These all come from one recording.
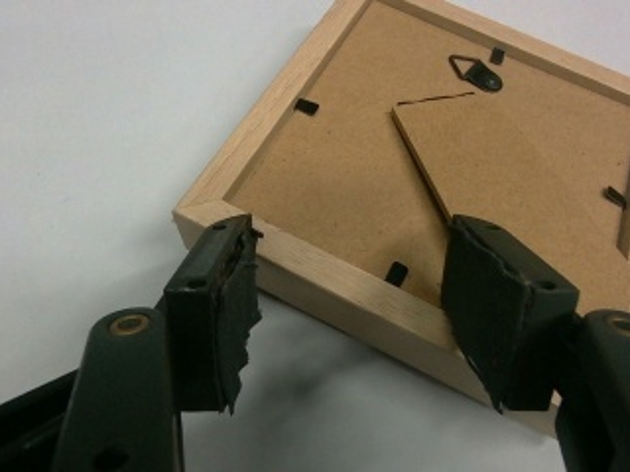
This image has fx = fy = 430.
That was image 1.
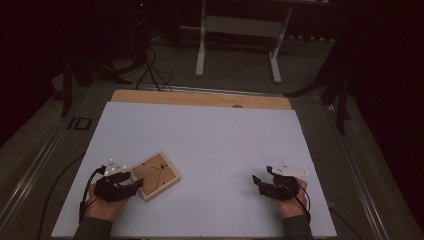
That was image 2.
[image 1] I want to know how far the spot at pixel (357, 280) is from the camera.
10.8 cm
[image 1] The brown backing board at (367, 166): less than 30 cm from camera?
yes
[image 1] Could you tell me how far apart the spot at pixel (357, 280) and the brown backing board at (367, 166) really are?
4.1 cm
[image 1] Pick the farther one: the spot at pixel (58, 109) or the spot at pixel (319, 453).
the spot at pixel (58, 109)
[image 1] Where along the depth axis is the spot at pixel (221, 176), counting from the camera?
11.4 cm
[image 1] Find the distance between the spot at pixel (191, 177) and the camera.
14.3 cm
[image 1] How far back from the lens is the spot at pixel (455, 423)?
11.7 cm
